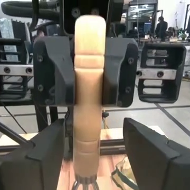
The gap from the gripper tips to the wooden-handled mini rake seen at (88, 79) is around 3 centimetres.
